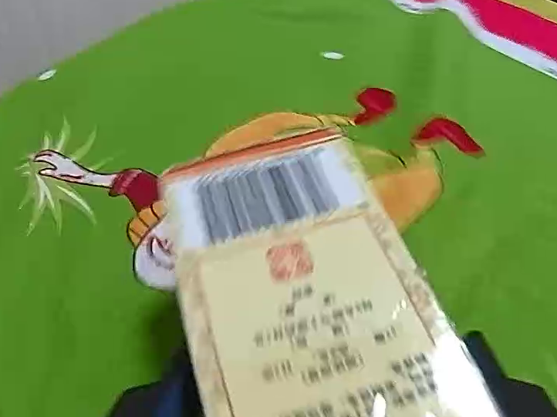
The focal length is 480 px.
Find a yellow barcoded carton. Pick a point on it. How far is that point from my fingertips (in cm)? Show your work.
Where the fingertips would meet: at (333, 350), depth ≈ 13.1 cm
Yellow barcoded carton: at (329, 327), depth ≈ 9.2 cm
Forward = object depth − fingertip depth = 9.2 − 13.1 = -3.9 cm
Right of the fingertips ≈ -0.1 cm
Down from the fingertips ≈ -1.5 cm
Distance = √(forward² + right² + down²) = √((-3.9)² + (-0.1)² + (-1.5)²) = 4.2 cm
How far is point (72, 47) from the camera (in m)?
1.370
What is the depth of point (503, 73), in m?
0.245
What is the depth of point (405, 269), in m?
0.101
